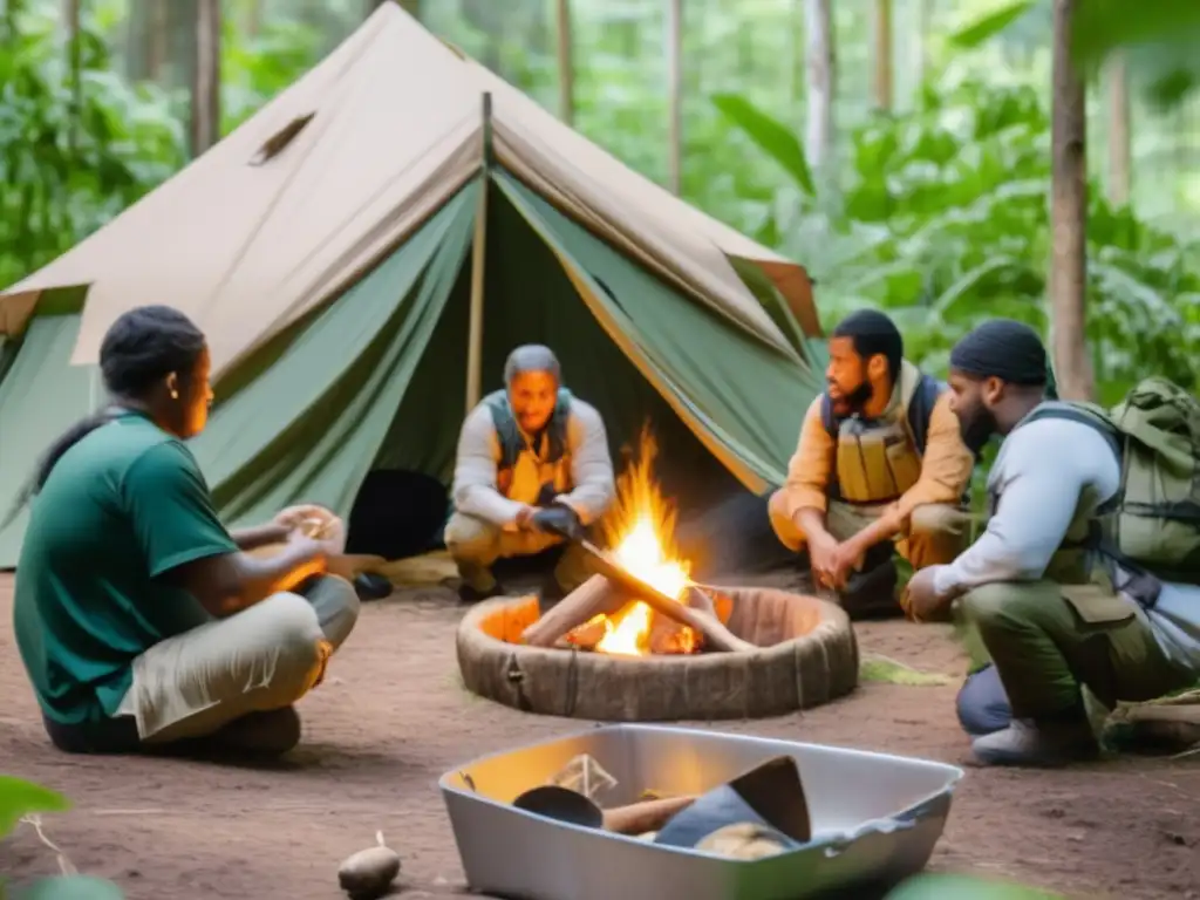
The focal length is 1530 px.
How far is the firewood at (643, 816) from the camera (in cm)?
327.0
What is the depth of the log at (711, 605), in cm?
537.5
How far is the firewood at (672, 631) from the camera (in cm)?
518.4
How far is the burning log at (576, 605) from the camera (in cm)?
506.2
